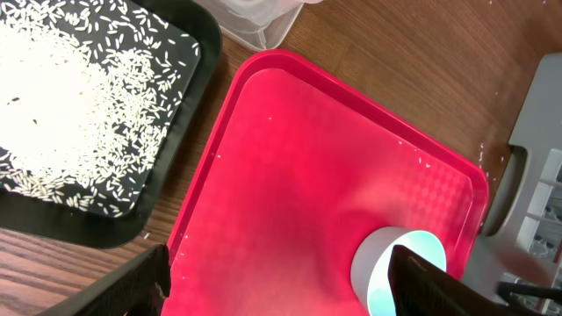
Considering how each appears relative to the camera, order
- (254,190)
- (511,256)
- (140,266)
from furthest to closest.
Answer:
(511,256) → (254,190) → (140,266)

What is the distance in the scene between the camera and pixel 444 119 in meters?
0.378

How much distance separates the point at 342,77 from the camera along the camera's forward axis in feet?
1.003

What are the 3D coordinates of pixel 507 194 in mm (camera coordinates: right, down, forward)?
(341, 54, 425)

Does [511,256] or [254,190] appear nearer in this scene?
[254,190]

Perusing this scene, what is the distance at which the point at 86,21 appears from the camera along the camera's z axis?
0.682 ft

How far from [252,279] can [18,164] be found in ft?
0.713

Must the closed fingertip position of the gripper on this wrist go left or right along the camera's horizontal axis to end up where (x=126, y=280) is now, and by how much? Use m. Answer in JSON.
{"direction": "left", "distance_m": 0.038}

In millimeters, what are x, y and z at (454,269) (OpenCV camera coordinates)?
(252, 162, 412)

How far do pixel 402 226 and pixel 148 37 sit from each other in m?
0.349

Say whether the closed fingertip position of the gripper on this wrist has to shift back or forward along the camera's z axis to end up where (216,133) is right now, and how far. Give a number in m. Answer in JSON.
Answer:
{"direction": "forward", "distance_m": 0.147}

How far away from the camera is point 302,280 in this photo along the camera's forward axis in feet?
1.031

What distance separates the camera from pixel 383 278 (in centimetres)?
30.9

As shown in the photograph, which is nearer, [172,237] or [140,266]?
[140,266]

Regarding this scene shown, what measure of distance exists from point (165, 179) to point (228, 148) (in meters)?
0.063

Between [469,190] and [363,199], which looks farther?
[469,190]

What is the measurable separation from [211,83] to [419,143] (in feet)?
0.850

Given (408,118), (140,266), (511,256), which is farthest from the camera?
(511,256)

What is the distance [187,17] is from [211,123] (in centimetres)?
8.6

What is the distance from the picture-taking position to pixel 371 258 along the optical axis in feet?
1.015

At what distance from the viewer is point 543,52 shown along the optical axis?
17.69 inches

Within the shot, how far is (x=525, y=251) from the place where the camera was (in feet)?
1.236

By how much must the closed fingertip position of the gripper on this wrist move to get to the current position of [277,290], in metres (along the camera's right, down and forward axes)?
(-0.003, 0.107, 0.208)

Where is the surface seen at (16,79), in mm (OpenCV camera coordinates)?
(-184, -55, 196)

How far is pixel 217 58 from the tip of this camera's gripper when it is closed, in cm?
16.6

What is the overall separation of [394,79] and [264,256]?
25.0 centimetres

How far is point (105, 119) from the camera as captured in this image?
0.220 m
